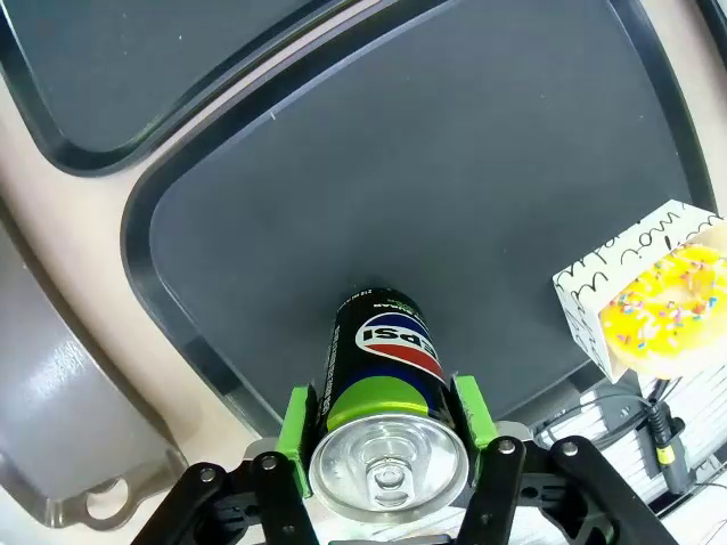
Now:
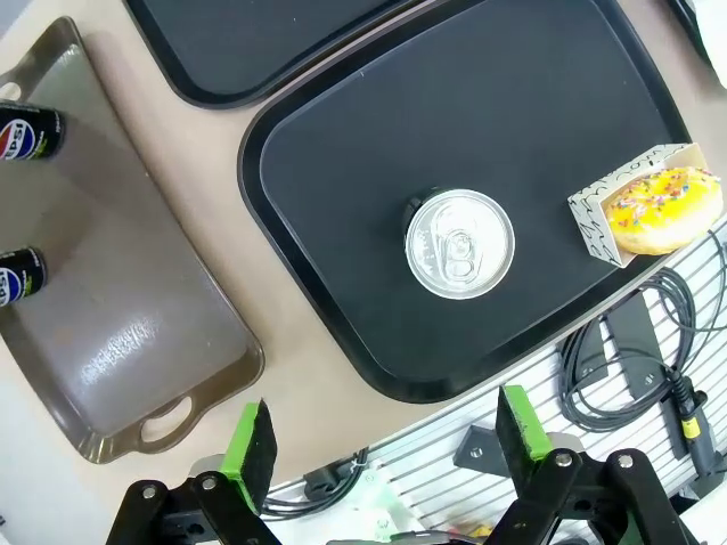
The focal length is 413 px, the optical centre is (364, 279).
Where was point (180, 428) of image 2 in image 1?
[122, 511]
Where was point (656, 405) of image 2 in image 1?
[631, 433]
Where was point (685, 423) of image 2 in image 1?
[660, 450]
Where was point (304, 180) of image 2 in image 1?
[207, 265]
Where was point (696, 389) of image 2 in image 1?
[674, 415]
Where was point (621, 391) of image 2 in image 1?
[595, 422]
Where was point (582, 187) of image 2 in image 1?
[572, 260]
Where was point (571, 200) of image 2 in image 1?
[557, 282]
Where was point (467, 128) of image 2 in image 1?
[423, 190]
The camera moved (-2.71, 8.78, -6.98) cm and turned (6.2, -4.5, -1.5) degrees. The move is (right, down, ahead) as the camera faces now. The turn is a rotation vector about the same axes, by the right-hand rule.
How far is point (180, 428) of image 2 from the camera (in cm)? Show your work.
In image 1: (122, 511)
Lens distortion: too large to triangulate
Estimated depth ≈ 32.6 cm
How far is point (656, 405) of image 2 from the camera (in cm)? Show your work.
In image 1: (631, 433)
Lens distortion: too large to triangulate
Estimated depth ≈ 48.6 cm
